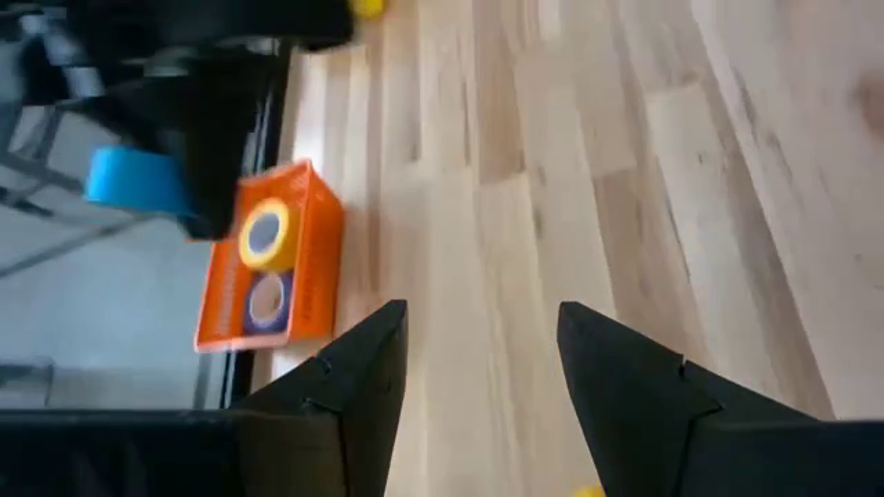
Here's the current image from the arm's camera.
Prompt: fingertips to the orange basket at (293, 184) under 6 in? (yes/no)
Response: No

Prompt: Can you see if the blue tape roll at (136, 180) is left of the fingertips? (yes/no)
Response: Yes

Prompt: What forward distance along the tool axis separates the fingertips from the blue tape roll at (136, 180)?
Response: 9.2 cm ahead.

